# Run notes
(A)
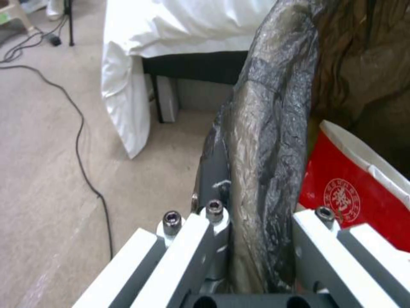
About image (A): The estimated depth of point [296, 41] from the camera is 0.13 m.
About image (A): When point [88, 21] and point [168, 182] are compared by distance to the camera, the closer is point [168, 182].
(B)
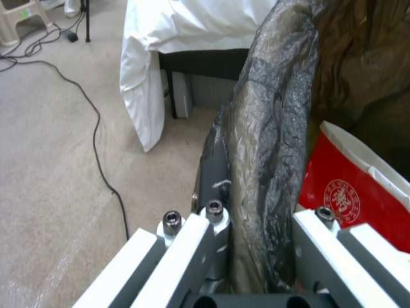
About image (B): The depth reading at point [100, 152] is 0.78 m.
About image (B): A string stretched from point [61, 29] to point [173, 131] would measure 1.31 m.
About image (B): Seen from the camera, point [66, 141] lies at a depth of 0.82 m.
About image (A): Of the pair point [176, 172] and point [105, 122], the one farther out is point [105, 122].
